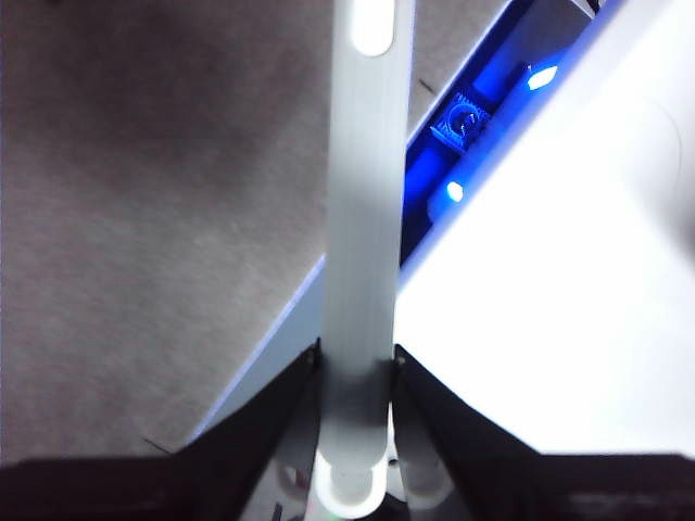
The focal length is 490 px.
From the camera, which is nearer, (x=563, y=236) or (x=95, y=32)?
(x=95, y=32)

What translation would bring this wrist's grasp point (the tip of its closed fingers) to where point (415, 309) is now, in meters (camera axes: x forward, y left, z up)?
(0.110, -0.029, 0.003)

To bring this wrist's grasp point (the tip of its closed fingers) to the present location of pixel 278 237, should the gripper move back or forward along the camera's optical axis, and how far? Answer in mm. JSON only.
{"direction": "forward", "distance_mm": 97}

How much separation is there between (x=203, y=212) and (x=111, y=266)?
5.0cm

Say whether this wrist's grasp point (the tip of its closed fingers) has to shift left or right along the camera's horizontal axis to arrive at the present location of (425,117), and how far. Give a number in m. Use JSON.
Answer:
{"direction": "right", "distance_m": 0.031}

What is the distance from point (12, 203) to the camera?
217 mm

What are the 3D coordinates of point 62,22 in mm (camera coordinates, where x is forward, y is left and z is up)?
(199, 119, 97)

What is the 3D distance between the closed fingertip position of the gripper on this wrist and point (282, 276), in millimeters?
110

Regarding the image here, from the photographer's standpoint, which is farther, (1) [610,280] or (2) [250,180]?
(1) [610,280]

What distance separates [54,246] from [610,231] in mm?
260

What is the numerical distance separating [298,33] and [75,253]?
139 millimetres

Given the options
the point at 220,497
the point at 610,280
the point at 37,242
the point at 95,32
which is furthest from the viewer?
the point at 610,280

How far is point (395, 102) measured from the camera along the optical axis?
10.5 centimetres

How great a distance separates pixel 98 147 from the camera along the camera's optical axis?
0.214 meters

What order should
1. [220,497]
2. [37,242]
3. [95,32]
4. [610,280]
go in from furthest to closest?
[610,280]
[37,242]
[95,32]
[220,497]

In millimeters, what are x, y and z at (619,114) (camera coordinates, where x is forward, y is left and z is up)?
(225, -120, 67)

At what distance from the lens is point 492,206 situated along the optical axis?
9.16 inches

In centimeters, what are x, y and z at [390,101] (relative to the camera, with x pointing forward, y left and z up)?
(10.5, -0.7, 3.4)

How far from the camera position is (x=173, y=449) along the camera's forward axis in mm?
253

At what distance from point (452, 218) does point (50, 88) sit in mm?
183

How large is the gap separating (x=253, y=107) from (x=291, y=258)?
0.069 metres

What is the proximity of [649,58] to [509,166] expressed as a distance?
2.98 inches

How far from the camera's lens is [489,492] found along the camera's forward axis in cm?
6.4

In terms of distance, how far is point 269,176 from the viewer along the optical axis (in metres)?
0.222

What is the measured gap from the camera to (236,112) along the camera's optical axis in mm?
214

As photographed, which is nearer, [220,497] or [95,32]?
[220,497]

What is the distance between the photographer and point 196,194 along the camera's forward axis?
22.2 cm
